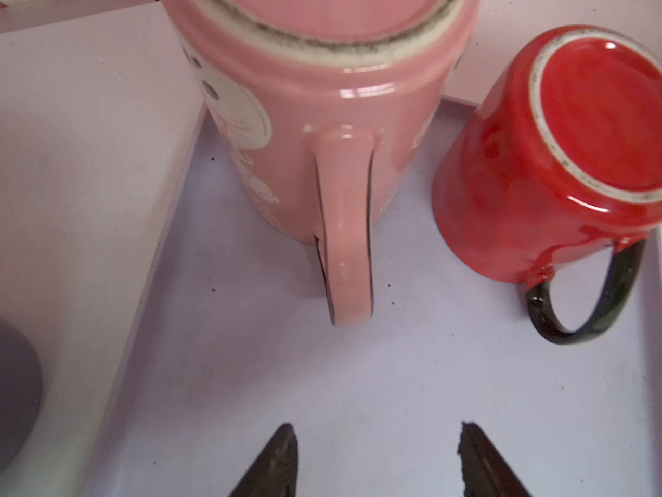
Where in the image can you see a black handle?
(619, 284)

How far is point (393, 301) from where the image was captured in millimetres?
182

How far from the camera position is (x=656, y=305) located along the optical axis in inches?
6.98

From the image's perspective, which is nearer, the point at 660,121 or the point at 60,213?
the point at 660,121

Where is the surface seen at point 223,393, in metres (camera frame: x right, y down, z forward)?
(-0.048, 0.063, 0.169)

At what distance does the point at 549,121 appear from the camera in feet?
0.374

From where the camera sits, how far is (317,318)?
0.586ft

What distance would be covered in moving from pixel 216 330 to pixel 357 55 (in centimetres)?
13.8

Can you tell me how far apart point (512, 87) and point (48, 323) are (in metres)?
0.221

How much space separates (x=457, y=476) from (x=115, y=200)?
0.214 meters

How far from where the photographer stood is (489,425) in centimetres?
16.6

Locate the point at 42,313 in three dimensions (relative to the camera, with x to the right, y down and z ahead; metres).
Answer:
(-0.130, 0.028, 0.180)

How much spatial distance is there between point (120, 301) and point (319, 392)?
0.103 meters

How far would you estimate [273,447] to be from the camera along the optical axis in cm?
8.6

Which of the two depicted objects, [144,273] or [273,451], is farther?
[144,273]

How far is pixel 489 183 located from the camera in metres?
0.140

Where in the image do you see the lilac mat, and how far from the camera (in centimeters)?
(254, 364), 17.3 centimeters

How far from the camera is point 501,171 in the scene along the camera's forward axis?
130 mm

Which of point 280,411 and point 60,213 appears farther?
point 60,213
